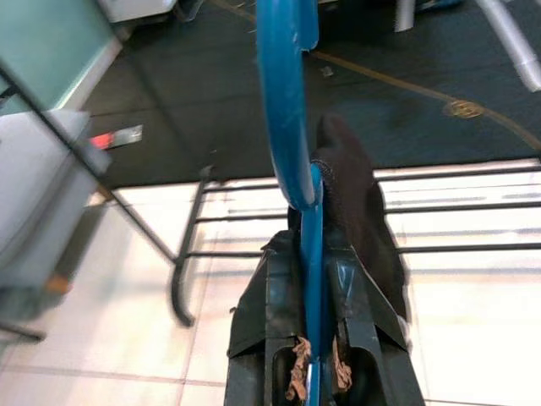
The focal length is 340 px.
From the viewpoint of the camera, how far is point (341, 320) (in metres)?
0.066

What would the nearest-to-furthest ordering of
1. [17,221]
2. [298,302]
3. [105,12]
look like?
[298,302], [105,12], [17,221]

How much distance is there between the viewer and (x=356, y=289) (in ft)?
0.237

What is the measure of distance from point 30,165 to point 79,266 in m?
0.357

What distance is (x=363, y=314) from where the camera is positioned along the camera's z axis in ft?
0.220

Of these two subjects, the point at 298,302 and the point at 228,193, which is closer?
the point at 298,302

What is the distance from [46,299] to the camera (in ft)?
3.297

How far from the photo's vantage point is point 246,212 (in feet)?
3.413

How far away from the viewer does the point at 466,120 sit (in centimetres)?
105.5

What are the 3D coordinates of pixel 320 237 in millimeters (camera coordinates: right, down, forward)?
(12, 9, 81)

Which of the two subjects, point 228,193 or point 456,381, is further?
point 228,193

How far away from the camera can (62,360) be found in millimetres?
884

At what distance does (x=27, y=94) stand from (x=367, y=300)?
538mm

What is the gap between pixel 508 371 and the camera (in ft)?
2.205

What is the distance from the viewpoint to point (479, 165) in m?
0.958

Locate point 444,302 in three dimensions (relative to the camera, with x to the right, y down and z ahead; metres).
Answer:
(0.391, 0.235, 0.768)

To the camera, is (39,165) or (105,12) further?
(39,165)

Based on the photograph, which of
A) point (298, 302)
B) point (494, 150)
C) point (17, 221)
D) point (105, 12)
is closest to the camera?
point (298, 302)

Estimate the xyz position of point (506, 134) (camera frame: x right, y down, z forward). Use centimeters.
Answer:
(68.8, -18.9, 99.3)

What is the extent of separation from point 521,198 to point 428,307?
15.70 inches

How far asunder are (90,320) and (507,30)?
171.6 cm

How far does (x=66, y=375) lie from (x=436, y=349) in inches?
35.07

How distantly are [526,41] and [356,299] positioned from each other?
155.3 centimetres
